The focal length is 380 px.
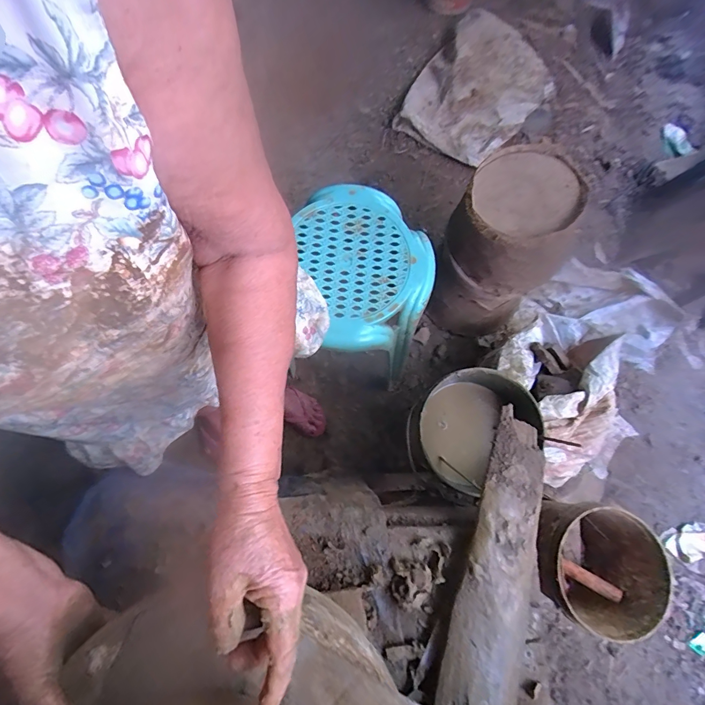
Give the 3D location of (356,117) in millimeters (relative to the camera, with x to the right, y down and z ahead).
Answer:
(15, -851, 1374)

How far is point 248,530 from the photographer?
0.265 m

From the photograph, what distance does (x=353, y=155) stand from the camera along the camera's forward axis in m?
1.295

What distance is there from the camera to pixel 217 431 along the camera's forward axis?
100.1cm

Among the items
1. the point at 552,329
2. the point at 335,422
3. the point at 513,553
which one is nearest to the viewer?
the point at 513,553

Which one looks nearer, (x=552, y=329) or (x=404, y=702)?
(x=404, y=702)

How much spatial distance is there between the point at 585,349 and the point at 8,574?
3.559ft

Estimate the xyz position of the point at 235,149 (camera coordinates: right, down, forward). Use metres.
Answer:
(-0.070, -0.122, 0.228)

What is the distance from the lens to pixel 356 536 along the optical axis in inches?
19.68

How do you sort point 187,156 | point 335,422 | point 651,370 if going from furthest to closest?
point 651,370
point 335,422
point 187,156

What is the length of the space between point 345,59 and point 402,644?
70.56 inches

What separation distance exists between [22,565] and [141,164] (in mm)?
350

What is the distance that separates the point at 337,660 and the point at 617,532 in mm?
633

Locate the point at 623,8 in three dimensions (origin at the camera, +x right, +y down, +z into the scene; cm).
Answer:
(114.1, -144.6, 159.6)

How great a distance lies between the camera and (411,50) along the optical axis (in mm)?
1373

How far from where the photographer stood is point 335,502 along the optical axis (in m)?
0.544

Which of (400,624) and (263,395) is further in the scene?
(400,624)

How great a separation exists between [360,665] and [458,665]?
0.641 ft

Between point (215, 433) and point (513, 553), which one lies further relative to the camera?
point (215, 433)

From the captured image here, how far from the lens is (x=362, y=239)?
0.730m

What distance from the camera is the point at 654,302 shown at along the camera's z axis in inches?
45.94

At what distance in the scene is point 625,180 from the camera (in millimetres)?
1511

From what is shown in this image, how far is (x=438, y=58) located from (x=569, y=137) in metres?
0.698
